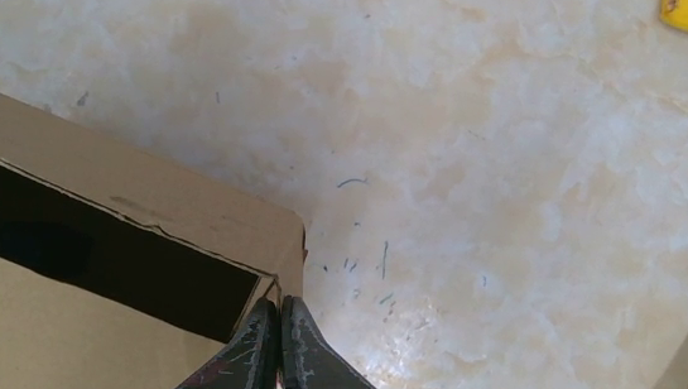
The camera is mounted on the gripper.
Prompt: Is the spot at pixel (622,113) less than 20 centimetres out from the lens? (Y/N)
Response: N

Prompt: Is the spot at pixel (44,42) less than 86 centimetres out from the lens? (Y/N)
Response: Y

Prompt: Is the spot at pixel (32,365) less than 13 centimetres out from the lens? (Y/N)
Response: N

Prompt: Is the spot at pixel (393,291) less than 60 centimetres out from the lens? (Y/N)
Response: Y

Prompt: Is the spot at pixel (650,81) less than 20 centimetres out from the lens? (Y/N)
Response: N

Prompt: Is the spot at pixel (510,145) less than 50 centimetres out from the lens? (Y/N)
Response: Y

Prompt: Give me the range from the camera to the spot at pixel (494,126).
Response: 36.6 centimetres

